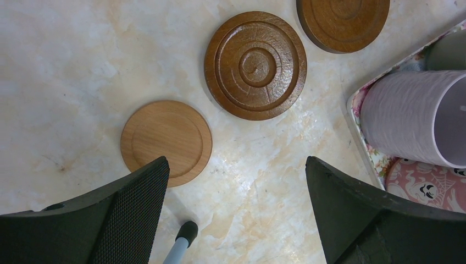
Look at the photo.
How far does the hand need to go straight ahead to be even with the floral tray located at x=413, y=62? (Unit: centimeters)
17.5cm
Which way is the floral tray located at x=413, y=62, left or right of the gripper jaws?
right
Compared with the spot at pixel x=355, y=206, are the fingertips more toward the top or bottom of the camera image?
top
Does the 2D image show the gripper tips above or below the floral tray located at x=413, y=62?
below
